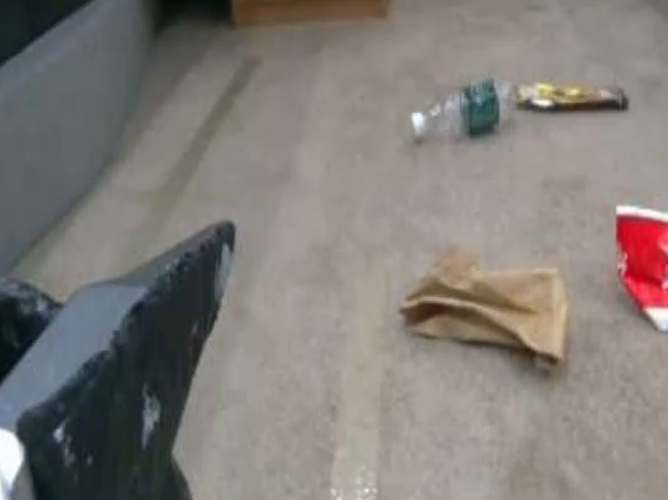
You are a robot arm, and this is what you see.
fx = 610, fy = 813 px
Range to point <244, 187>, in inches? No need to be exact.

38 inches

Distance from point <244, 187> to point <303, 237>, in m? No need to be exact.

0.17 meters

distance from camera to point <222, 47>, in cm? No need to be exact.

149 centimeters

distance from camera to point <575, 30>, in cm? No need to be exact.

130 centimeters

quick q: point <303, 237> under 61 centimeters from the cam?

nope

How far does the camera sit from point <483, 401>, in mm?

584 millimeters

